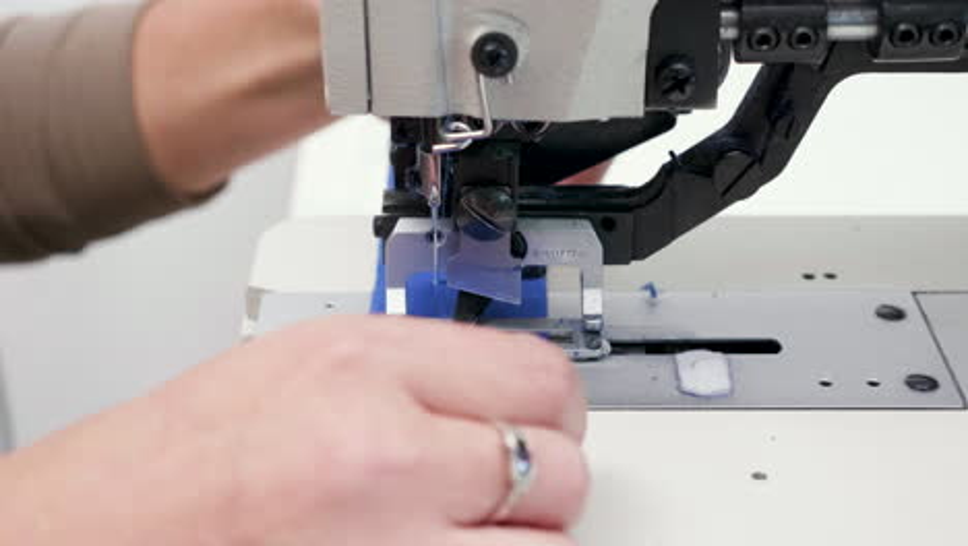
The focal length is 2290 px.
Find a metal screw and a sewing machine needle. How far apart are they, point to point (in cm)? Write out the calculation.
Metal screw: pixel (487, 211), depth ≈ 55.7 cm
Sewing machine needle: pixel (435, 230), depth ≈ 56.4 cm
Offset in the image plane ≈ 1.3 cm
Depth offset = 56.4 - 55.7 = 0.7 cm
Distance = √(offset in the image plane² + depth offset²) = √(1.3² + 0.7²) = 1.5 cm
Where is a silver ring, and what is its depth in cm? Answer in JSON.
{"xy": [516, 470], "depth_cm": 43.7}
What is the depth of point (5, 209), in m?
0.61
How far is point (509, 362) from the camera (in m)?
0.45
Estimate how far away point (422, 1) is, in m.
0.49
